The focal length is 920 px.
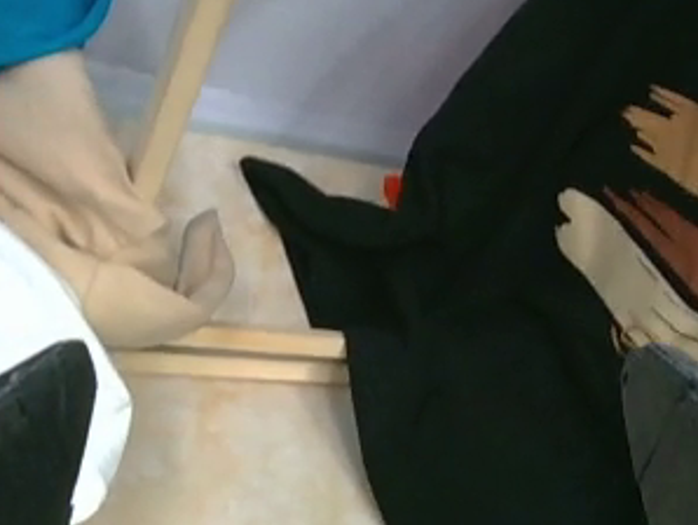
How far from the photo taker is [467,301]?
0.600m

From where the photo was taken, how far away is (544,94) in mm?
558

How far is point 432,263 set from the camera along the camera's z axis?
62.0cm

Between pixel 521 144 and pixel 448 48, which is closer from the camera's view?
pixel 521 144

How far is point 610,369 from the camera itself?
54.3cm

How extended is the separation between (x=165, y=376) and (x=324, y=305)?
0.383ft

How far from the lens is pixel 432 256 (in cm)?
62.0

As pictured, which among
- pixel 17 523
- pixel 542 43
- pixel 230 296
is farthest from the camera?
pixel 230 296

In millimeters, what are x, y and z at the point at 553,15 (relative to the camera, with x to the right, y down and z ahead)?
(123, -148, 546)

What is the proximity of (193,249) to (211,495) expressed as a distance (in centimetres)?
13.6

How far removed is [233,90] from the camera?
0.695 meters

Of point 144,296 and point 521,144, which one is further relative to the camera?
point 521,144

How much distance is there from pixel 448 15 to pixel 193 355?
316 millimetres

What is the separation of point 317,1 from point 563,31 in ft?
0.609

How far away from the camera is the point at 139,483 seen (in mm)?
495

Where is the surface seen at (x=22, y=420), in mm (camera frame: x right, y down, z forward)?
(-43, 21, 120)

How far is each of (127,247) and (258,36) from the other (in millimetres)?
307

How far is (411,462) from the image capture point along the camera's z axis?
0.542 meters

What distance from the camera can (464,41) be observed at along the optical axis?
0.691 m

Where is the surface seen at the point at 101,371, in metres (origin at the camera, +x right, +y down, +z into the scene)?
(-0.099, 0.044, 0.370)

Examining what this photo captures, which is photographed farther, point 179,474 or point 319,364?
point 319,364

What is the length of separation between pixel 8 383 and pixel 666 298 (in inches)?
17.86

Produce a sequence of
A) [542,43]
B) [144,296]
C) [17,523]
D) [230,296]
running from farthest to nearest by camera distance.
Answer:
[230,296], [542,43], [144,296], [17,523]
